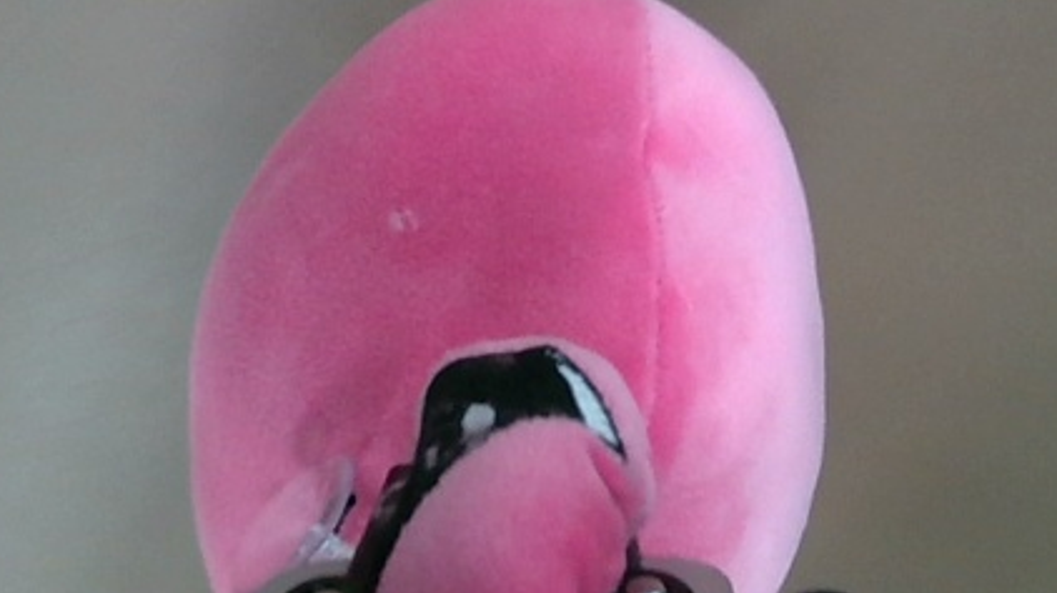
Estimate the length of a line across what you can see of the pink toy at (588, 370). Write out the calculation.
Real size ≈ 15.3 cm
Edges: (194, 370), (820, 370)
Size in the image = 820 − 194 = 626 px
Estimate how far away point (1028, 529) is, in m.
0.612
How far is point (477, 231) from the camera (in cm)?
19.0
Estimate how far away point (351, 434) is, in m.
0.174
